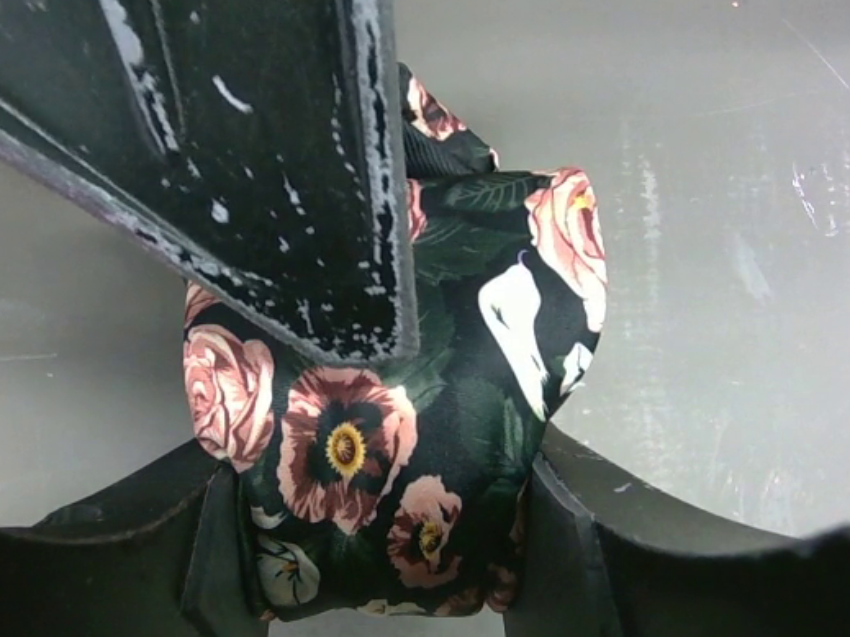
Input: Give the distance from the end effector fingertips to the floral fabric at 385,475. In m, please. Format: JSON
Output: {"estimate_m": 0.061}
